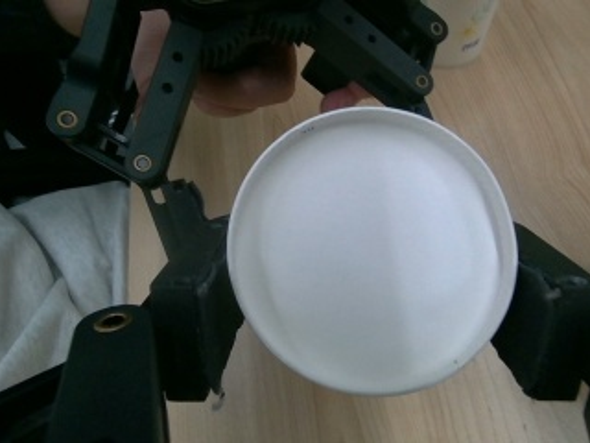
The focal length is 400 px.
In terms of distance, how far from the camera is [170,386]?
7.3cm

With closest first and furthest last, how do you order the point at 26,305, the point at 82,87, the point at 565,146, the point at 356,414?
the point at 82,87 < the point at 356,414 < the point at 565,146 < the point at 26,305

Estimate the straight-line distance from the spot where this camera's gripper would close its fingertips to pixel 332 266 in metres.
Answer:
0.036

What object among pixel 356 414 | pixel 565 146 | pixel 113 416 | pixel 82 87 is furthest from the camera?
pixel 565 146

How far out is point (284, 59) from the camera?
0.499 ft

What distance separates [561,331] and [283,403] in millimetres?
191

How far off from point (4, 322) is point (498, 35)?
406 mm

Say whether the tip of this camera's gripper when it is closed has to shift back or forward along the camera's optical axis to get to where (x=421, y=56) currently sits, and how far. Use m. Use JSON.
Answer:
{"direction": "forward", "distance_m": 0.039}

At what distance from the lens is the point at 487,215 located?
74mm

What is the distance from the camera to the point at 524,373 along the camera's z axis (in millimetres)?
73

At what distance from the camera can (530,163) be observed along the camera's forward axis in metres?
0.253

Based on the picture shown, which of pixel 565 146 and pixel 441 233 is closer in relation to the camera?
pixel 441 233

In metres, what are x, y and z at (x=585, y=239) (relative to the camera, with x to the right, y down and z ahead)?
(0.173, 0.010, 0.225)

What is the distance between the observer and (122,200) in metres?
0.336

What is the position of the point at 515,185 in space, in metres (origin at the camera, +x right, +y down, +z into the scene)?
(0.143, -0.023, 0.249)

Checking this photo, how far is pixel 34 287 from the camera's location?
29.0 centimetres

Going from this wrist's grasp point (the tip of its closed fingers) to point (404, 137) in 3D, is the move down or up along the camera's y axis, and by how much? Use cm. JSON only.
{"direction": "up", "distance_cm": 2.4}

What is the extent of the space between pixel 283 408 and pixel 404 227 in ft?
0.613

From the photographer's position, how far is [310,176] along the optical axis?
0.079m

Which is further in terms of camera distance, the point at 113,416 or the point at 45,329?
the point at 45,329

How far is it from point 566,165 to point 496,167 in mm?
43

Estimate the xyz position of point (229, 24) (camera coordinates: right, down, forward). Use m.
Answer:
(-0.021, -0.064, 0.131)

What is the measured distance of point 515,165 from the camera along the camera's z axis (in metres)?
0.255

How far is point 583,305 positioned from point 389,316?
3.3cm

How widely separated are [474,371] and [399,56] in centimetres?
16.9

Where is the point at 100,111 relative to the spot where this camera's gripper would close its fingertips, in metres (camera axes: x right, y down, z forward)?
(-0.073, -0.041, 0.009)

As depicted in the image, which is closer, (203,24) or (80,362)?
(80,362)
